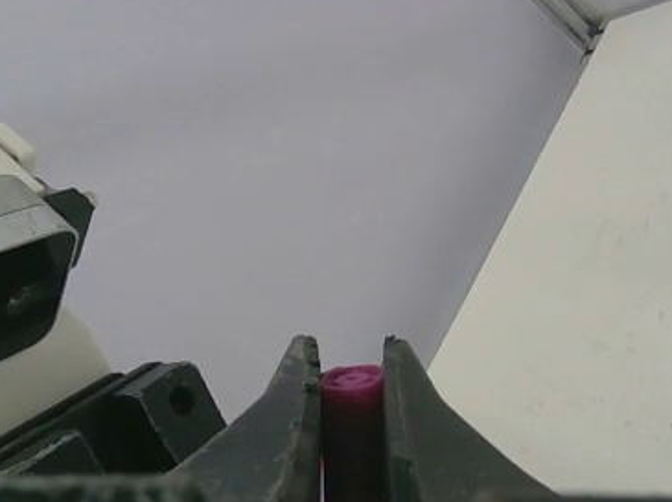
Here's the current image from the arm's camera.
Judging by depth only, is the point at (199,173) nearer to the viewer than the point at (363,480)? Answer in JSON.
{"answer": false}
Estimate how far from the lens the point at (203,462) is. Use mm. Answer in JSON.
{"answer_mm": 86}
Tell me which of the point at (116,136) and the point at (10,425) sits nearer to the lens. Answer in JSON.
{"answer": "point at (10,425)"}
